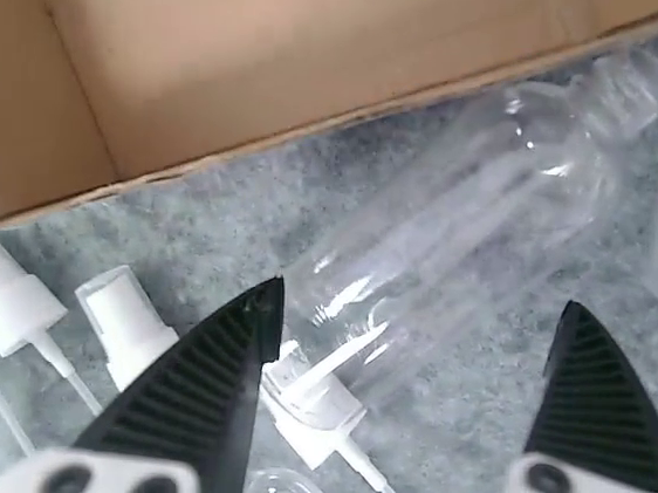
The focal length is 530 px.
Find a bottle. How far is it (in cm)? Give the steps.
Position in the image: (479, 218)
Edge pixels: (274, 401), (655, 57)
Span in pixels = √((655 - 274)² + (401 - 57)²) = 513 px
Physical span ≈ 14.8 cm
Distance from the camera = focal length · physical span / span in pixels = 530 · 14.8 / 513 = 15.3 cm
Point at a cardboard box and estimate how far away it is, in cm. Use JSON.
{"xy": [128, 59], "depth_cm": 17.8}
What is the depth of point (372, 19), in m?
0.157
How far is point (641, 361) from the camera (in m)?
0.149
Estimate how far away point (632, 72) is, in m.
0.132
